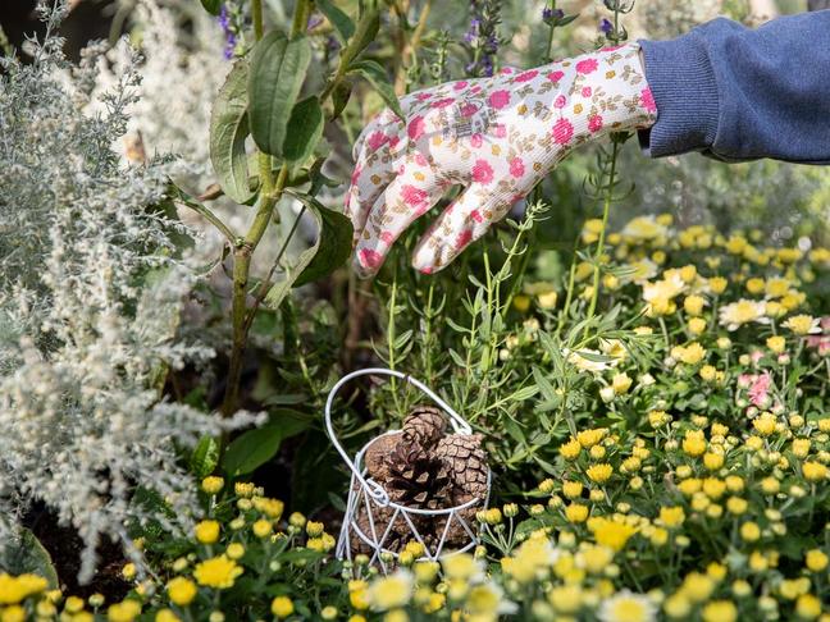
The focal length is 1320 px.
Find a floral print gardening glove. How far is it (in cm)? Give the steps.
Pixel: (484, 149)
Endpoints: (351, 218), (641, 64)
Size in pixels = √((641 − 351)² + (218 − 64)²) = 328 px
Real size ≈ 20.0 cm
Distance from the camera = focal length × real size ÷ size in pixels = 1320 × 20.0 ÷ 328 = 80.5 cm
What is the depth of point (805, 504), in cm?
67.5
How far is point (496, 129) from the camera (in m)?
0.80
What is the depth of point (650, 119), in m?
0.80
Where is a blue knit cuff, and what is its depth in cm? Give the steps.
Pixel: (680, 96)
Endpoints: (679, 37), (680, 152)
Size in pixels = √((680 − 679)² + (152 − 37)²) = 115 px
Real size ≈ 7.0 cm
Distance from the camera = focal length × real size ÷ size in pixels = 1320 × 7.0 ÷ 115 = 80.3 cm
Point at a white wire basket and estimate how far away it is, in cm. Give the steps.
Pixel: (382, 501)
Endpoints: (361, 370), (423, 557)
Size in pixels = √((423 − 361)² + (557 − 370)²) = 197 px
Real size ≈ 11.5 cm
Distance from the camera = focal length × real size ÷ size in pixels = 1320 × 11.5 ÷ 197 = 77.1 cm
